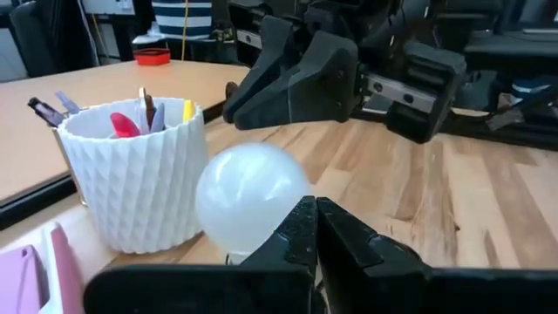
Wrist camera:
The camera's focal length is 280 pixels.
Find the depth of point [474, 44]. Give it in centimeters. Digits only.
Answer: 67.9
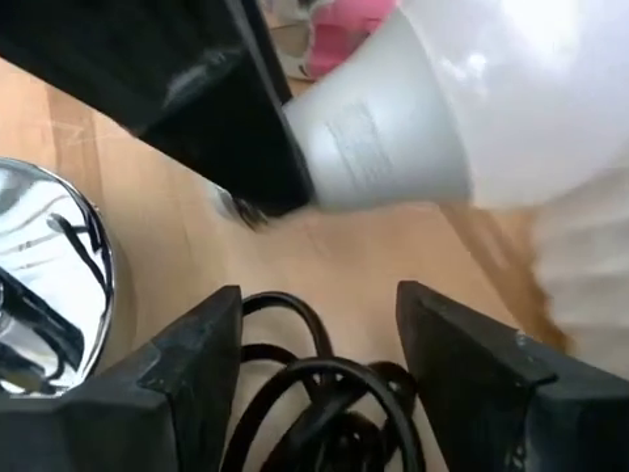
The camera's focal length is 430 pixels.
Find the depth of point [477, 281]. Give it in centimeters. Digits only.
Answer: 13.2
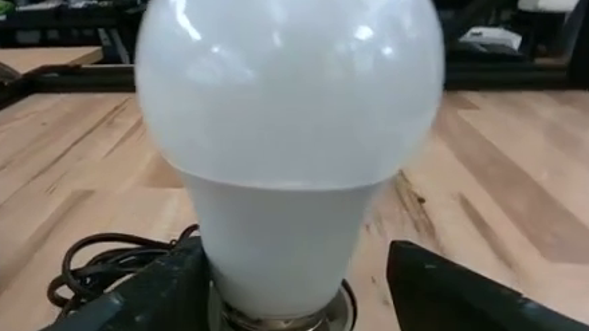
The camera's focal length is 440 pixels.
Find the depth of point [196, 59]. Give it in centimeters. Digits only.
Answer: 6.3
